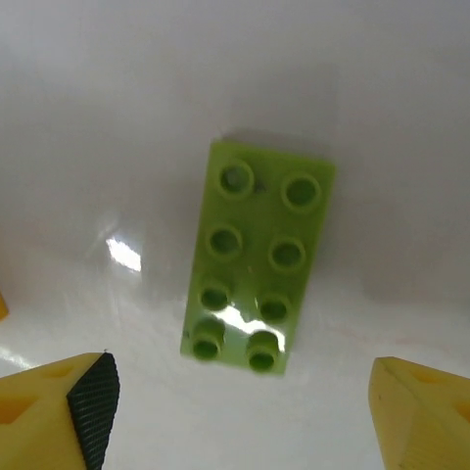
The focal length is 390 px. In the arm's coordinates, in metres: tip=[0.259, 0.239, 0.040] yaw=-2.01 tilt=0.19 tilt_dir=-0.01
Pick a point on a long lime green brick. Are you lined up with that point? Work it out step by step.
Long lime green brick: pixel (265, 196)
Going straight down, the gripper lands at: (246, 339)
Error right in the picture ~ 0.004 m
Error up in the picture ~ 0.041 m
Picture right, in the arm's axes = (cos(yaw), sin(yaw)) = (cos(-2.01), sin(-2.01)) = (-0.425, -0.905)
Picture up, in the arm's axes = (-sin(yaw), cos(yaw)) = (0.905, -0.425)
Move = error right * picture right + error up * picture up = 0.004 * (-0.425, -0.905) + 0.041 * (0.905, -0.425) = (0.035, -0.021) m
Target = tip + move = (0.259, 0.239) + (0.035, -0.021) = (0.294, 0.218) m
Length of the move = sqrt(0.035**2 + (-0.021)**2) = 0.041 m
Lined up (within 0.02 m)? 0.041 >= 0.02, so no
